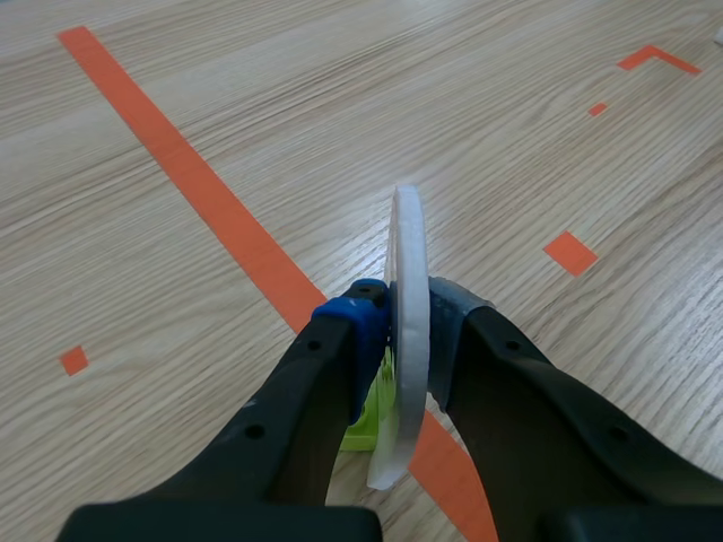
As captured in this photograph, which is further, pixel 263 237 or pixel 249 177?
pixel 249 177

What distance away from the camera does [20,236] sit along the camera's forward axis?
0.200 metres

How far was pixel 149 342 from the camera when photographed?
0.175m

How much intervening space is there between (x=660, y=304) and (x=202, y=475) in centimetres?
20.1

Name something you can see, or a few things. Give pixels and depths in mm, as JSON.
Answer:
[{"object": "white rounded leaf card", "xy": [409, 259], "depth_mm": 111}]

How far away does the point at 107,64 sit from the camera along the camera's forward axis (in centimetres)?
27.3

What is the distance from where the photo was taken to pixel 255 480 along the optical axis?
68 mm

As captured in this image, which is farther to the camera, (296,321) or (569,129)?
(569,129)

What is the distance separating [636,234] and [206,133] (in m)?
0.229

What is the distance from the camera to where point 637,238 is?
0.214 meters

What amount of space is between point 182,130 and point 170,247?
0.267ft

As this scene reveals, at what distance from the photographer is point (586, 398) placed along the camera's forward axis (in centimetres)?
8.2

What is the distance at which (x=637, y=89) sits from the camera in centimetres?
28.2

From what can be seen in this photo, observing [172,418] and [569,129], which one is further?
[569,129]

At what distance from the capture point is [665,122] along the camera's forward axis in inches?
10.44

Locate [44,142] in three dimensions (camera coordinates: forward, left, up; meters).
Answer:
(0.233, 0.170, 0.073)

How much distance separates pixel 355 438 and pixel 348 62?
0.234 m

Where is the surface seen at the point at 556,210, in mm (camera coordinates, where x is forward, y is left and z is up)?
(222, -96, 35)
